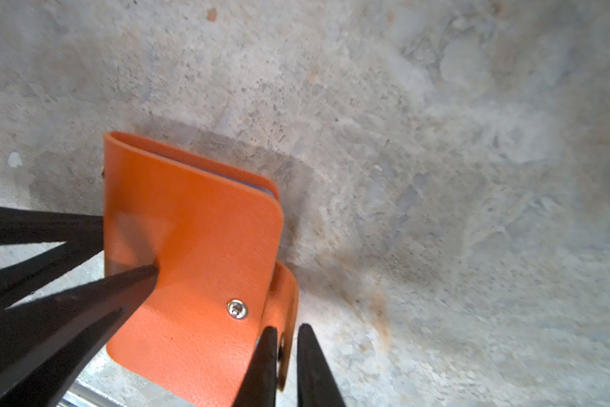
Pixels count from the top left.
Q: To centre the card holder at (197, 242) in the photo, should the card holder at (197, 242) be slid right or left, as seen from the camera?
A: Right.
Q: Which side edge of the frame is the card holder at (197, 242) farthest from: right or left?
A: Right.
